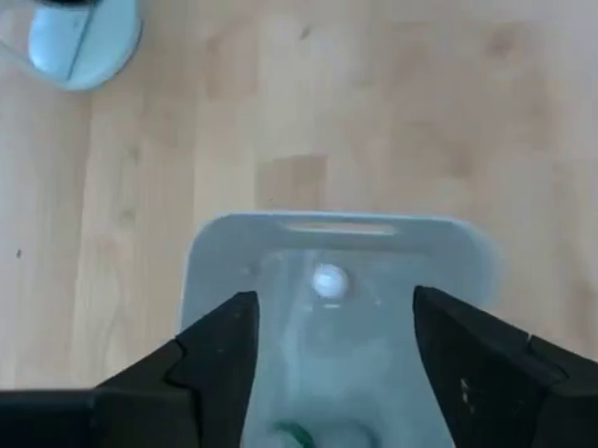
the white cap near (328, 281) distance from lens (mm): 238
point (123, 161) depth (mm): 310
point (244, 26) depth value (mm): 307
depth reading for point (233, 149) (mm): 290
point (97, 237) distance from viewpoint (mm): 303
which farther point (196, 398) vs point (556, 331): point (556, 331)
distance camera to point (470, 138) (mm): 253
Distance (point (97, 237), the white cap near (328, 281)) (mm): 183
